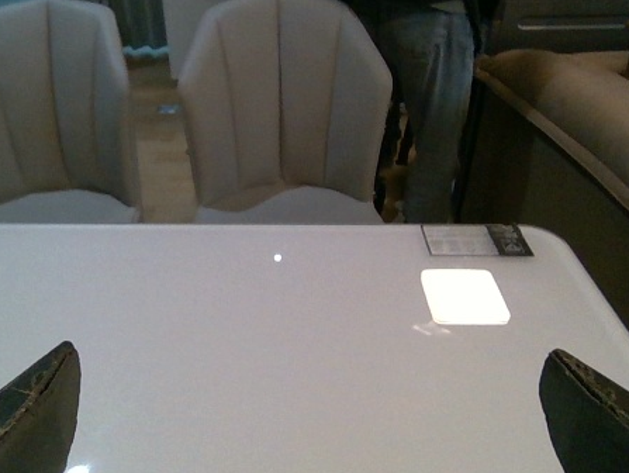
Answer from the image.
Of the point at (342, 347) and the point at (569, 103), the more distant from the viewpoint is the point at (569, 103).
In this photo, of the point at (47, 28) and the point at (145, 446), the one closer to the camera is the point at (145, 446).
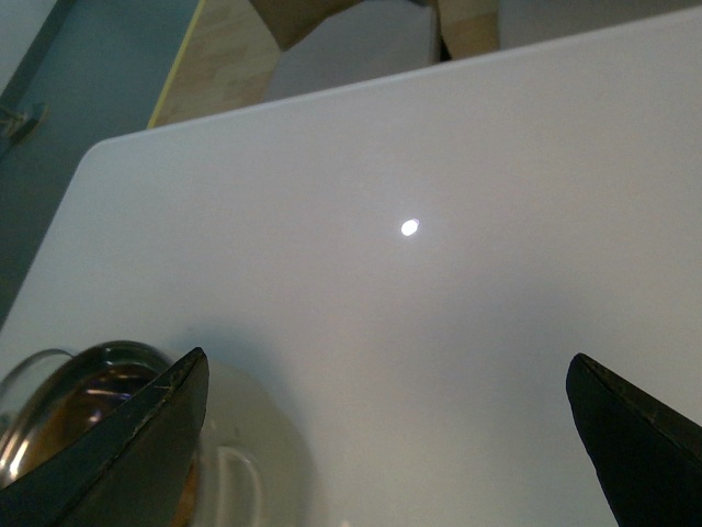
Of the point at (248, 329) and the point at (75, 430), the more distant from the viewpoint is the point at (248, 329).
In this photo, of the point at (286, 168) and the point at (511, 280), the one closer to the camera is the point at (511, 280).
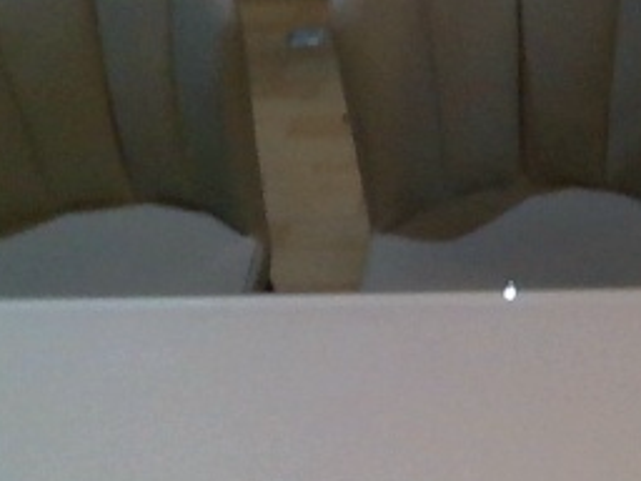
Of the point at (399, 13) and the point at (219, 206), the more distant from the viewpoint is the point at (219, 206).
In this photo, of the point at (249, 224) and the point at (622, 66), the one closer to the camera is the point at (622, 66).
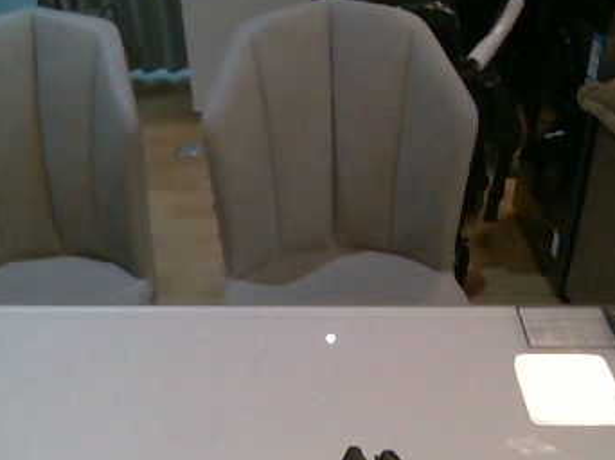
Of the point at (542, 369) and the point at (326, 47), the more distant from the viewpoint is the point at (326, 47).
